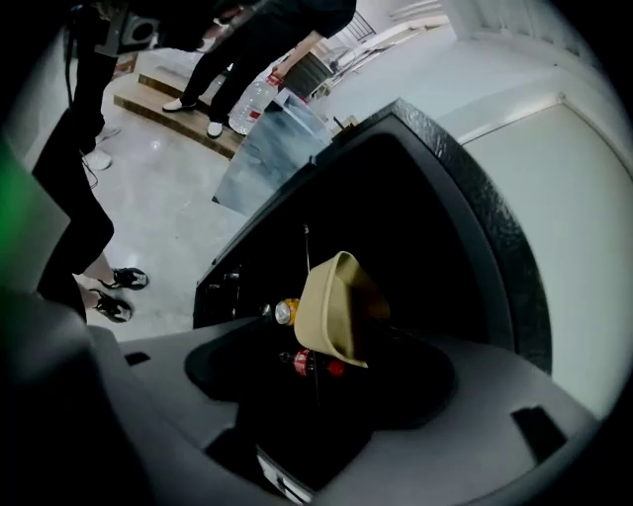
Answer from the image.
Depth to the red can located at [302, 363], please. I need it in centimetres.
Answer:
23.0
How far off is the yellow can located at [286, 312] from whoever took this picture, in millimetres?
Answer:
306
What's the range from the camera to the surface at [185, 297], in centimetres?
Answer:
61.2
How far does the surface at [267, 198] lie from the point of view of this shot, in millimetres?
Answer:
943
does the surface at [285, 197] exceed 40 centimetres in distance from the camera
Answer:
no
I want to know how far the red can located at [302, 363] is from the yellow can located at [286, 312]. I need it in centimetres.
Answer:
10.9
